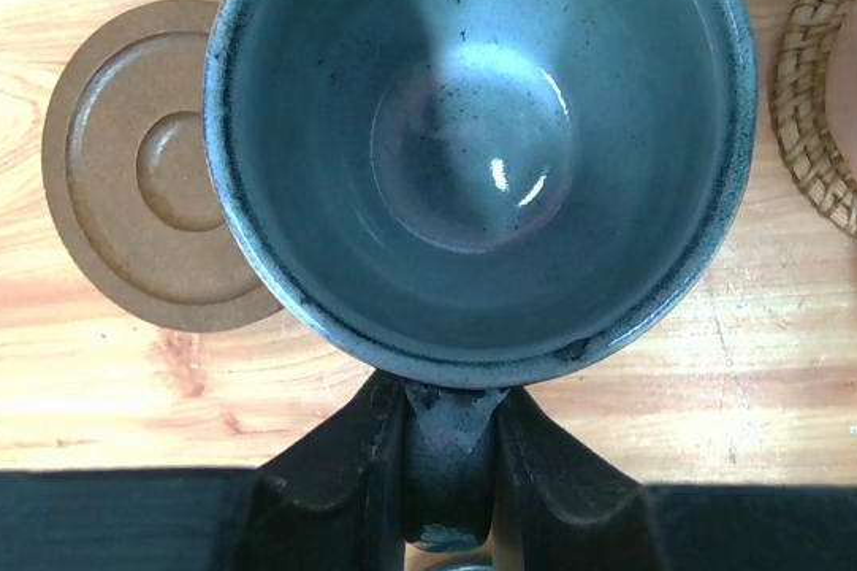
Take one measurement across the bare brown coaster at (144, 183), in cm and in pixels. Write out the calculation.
Actual span ≈ 10.5 cm
Edge pixels: (114, 19), (179, 328)
Span in the image = √((179 - 114)² + (328 - 19)²) = 316 px
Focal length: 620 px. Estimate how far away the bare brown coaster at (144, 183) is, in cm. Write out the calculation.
Depth = focal length · actual span / span in the image = 620 · 10.5 / 316 = 20.6 cm
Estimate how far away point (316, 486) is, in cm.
7.4
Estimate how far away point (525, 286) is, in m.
0.114
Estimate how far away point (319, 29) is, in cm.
10.4
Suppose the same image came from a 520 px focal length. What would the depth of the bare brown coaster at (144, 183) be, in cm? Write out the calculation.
Depth = focal length · actual span / span in the image = 520 · 10.5 / 316 = 17.3 cm
